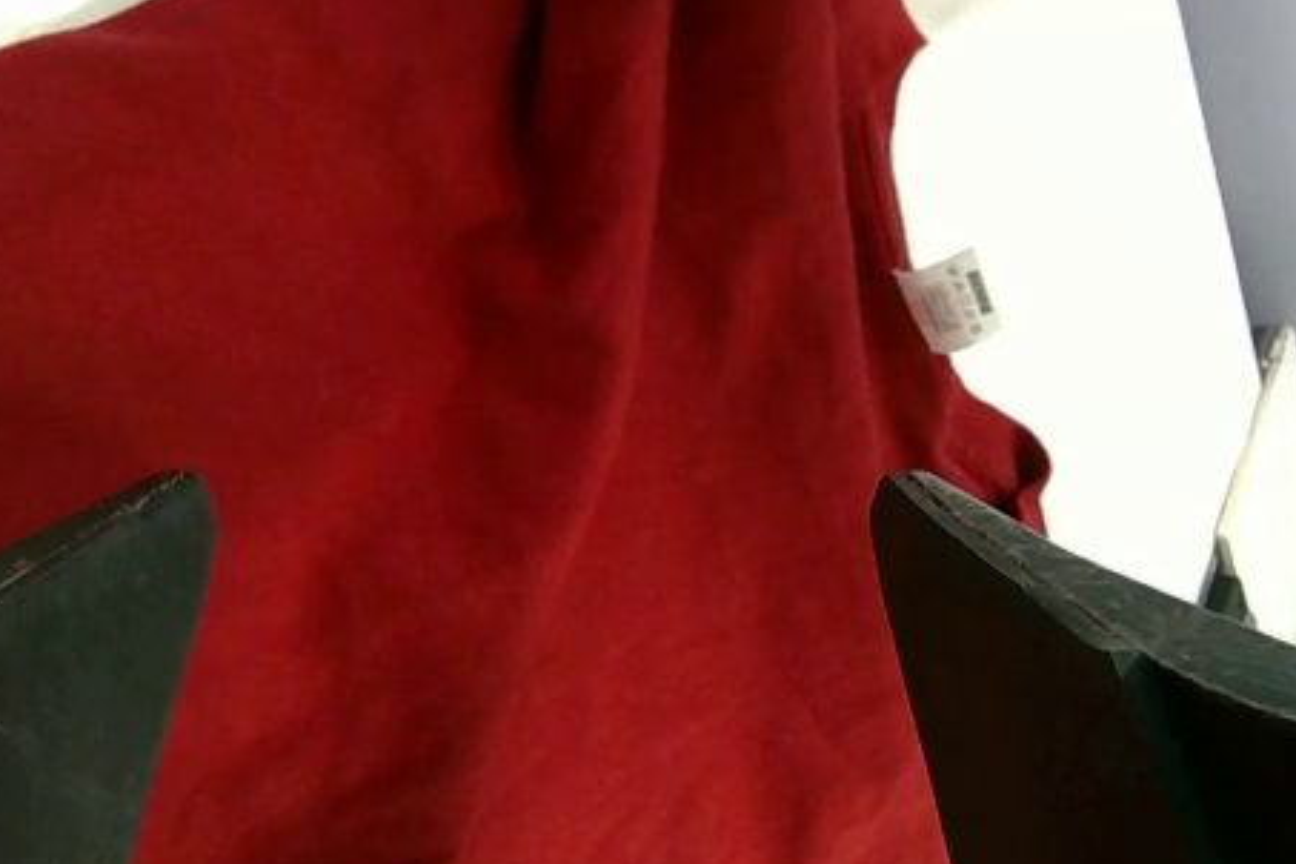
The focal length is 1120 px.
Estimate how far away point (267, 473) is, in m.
0.162
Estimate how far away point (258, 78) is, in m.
0.158
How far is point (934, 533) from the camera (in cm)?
12.6
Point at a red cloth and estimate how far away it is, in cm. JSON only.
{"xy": [464, 227], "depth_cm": 19.3}
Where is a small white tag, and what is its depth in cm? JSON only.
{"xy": [948, 296], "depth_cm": 29.1}
